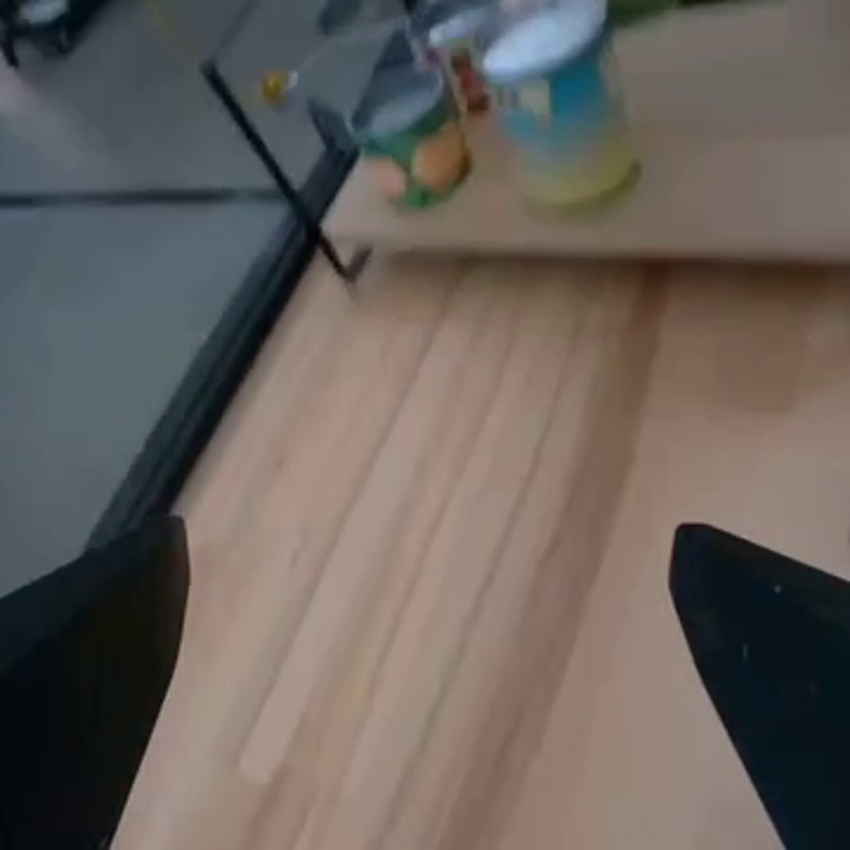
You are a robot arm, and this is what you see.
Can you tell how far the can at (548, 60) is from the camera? Roughly 0.350 meters.
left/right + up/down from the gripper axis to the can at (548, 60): Move 0.067 meters to the right and 0.098 meters up.
